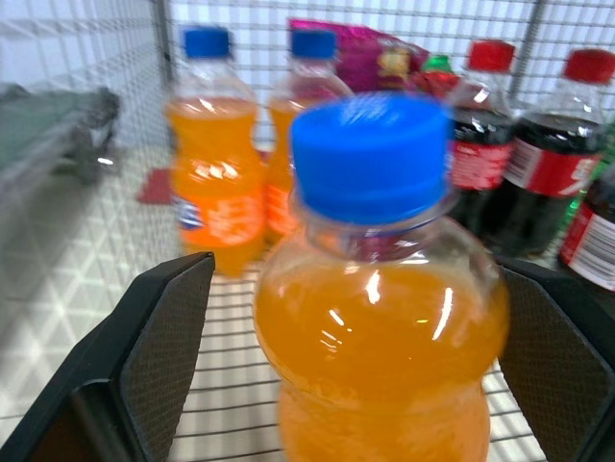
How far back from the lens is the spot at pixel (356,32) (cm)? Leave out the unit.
37.4
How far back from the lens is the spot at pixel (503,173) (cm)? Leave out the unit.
28.1
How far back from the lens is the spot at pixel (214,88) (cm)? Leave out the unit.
22.3
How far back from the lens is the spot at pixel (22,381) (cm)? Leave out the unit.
20.1
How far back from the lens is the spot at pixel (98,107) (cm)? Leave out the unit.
43.4
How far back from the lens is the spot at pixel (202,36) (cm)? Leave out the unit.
20.9
